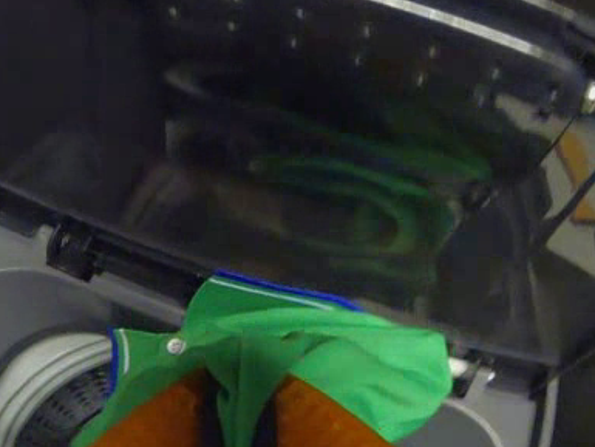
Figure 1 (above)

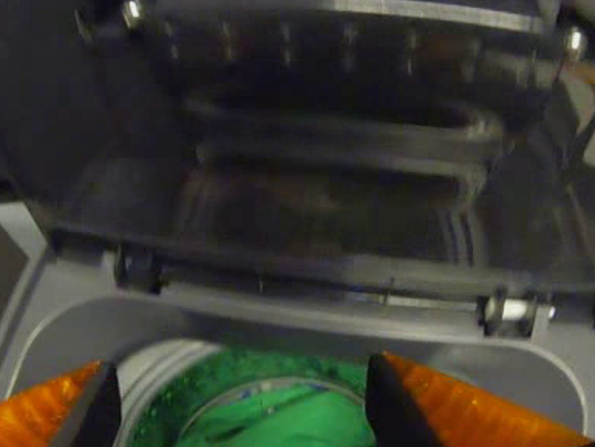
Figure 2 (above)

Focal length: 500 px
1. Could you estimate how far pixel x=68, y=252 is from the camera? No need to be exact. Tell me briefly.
Looking through the camera, pixel x=68, y=252 is about 333mm away.
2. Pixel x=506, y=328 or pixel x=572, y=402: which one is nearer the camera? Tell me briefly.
Comparing pixel x=506, y=328 and pixel x=572, y=402, the smaller distance from the camera belongs to pixel x=572, y=402.
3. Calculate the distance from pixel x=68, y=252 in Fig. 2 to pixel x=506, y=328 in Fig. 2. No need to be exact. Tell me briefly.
The distance separating pixel x=68, y=252 in Fig. 2 and pixel x=506, y=328 in Fig. 2 is roughly 303mm.
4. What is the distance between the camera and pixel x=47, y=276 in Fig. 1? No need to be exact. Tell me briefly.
The camera is separated from pixel x=47, y=276 in Fig. 1 by 279mm.
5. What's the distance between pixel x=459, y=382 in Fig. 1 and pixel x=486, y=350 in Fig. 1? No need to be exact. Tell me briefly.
A string stretched from pixel x=459, y=382 in Fig. 1 to pixel x=486, y=350 in Fig. 1 would measure 29mm.
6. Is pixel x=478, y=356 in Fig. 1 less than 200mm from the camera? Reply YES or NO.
NO.
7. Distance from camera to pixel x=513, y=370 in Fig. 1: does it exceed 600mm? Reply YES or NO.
NO.
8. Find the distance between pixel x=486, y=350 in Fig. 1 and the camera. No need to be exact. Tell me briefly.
Pixel x=486, y=350 in Fig. 1 appears at a camera distance of 289mm.
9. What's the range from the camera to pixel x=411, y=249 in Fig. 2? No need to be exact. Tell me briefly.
From the lens, pixel x=411, y=249 in Fig. 2 is about 285mm away.
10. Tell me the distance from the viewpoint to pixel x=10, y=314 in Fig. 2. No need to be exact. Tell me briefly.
Pixel x=10, y=314 in Fig. 2 appears at a camera distance of 289mm.
